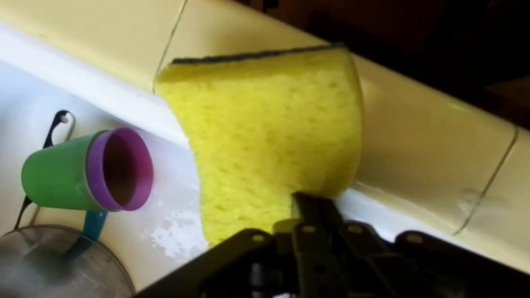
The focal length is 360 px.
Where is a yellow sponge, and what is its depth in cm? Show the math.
Location: (261, 137)
Endpoints: (194, 154), (362, 99)
Size in pixels = √((362 - 194)² + (154 - 99)²) = 177 px
Real size ≈ 7.0 cm
Distance from the camera = focal length × real size / size in pixels = 360 × 7.0 / 177 = 14.2 cm
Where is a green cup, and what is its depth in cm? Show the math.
Location: (58, 172)
Endpoints: (63, 142), (65, 208)
Size in pixels = √((65 - 63)² + (208 - 142)²) = 66 px
Real size ≈ 5.9 cm
Distance from the camera = focal length × real size / size in pixels = 360 × 5.9 / 66 = 32.2 cm
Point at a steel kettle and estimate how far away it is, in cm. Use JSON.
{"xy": [31, 294], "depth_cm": 30.4}
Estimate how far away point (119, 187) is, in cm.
34.6
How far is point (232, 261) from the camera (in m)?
0.107
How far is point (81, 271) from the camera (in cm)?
34.0
